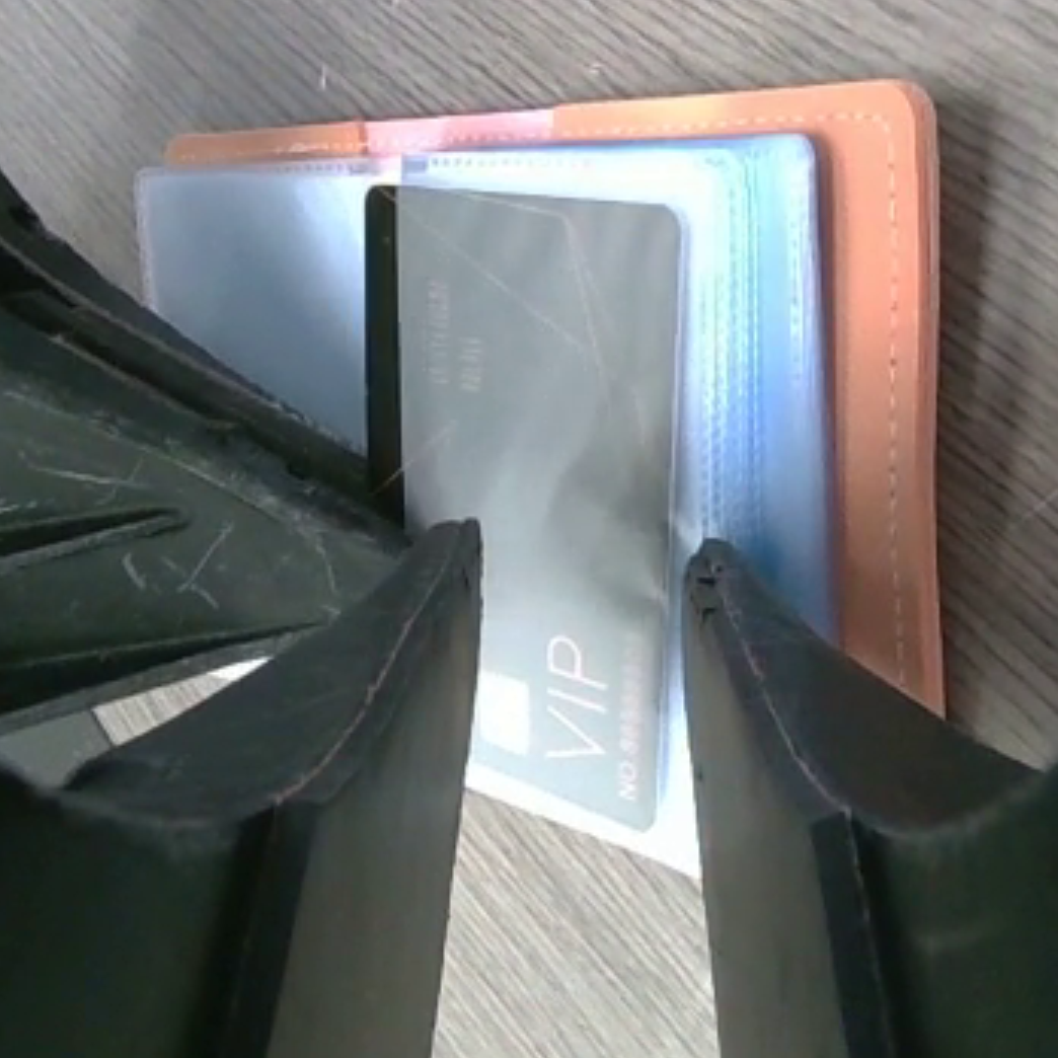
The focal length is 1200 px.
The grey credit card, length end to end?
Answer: The longest side of the grey credit card is approximately 8.3 centimetres.
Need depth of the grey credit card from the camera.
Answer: In camera coordinates, the grey credit card has a depth of 15.8 centimetres.
